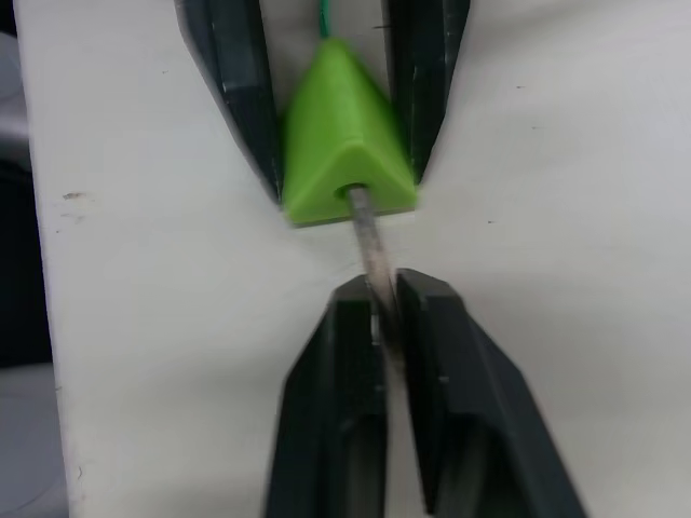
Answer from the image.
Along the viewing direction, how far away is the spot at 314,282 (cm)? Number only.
10.1

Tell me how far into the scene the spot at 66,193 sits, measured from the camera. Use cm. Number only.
10.9

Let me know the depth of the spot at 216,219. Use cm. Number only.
10.5

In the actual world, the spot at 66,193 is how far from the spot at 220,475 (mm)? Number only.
81

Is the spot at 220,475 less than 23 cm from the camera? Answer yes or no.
yes

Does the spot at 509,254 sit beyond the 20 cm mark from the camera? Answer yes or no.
no

